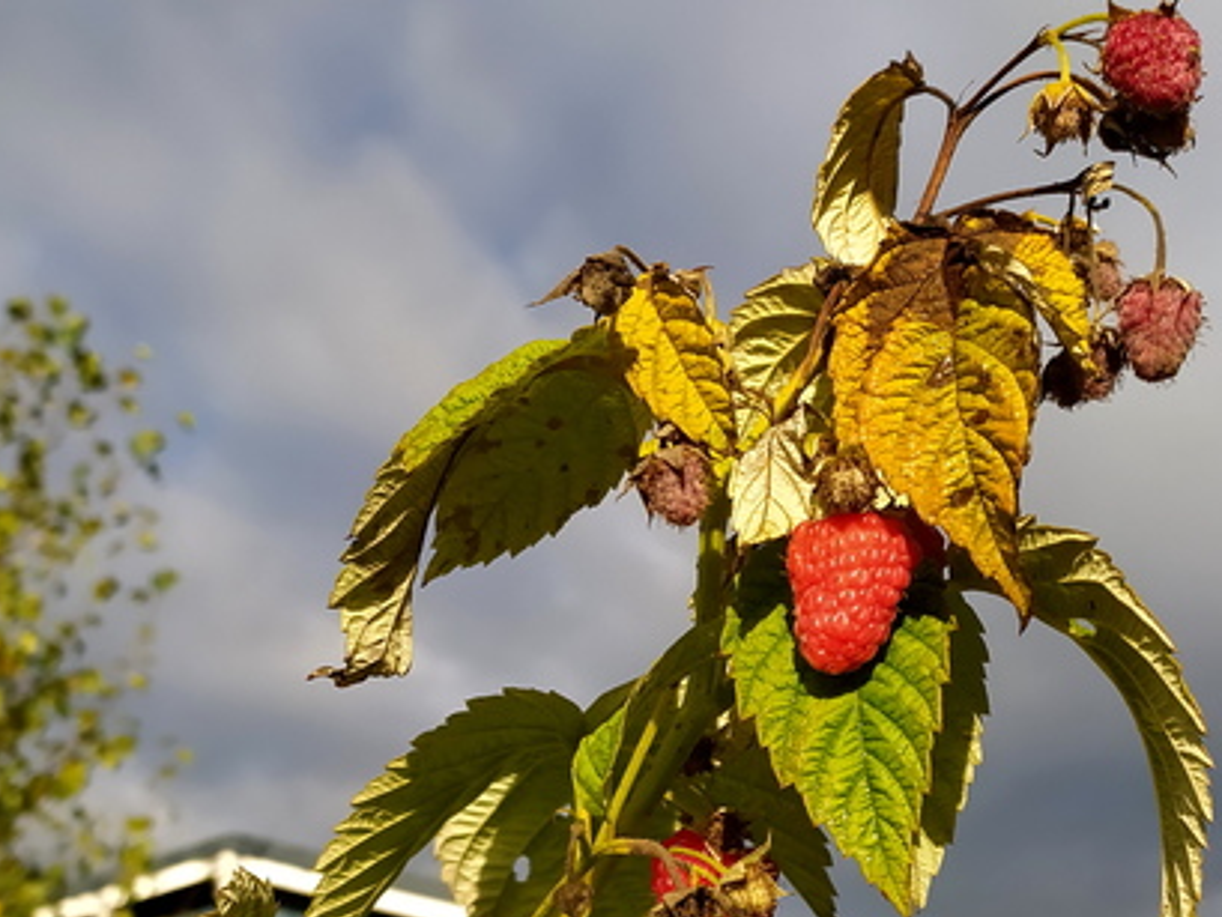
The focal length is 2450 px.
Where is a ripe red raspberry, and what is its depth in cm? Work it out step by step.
Pixel: (850, 583)
Edge pixels: (820, 670), (873, 515)
Apparent span = √((873 - 820)² + (670 - 515)²) = 164 px
True span ≈ 2.2 cm
Depth = focal length · true span / apparent span = 2450 · 2.2 / 164 = 32.9 cm
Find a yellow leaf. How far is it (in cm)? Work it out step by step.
Pixel: (942, 395)
Edge pixels: (897, 243), (1020, 613)
Apparent span = √((1020 - 897)² + (613 - 243)²) = 390 px
True span ≈ 5.2 cm
Depth = focal length · true span / apparent span = 2450 · 5.2 / 390 = 32.7 cm
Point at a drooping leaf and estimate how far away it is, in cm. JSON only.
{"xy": [1157, 721], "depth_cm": 36.2}
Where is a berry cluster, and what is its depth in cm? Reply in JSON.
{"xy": [709, 906], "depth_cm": 33.8}
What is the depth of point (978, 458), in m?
0.32
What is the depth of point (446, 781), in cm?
37.9
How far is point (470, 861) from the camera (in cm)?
40.8
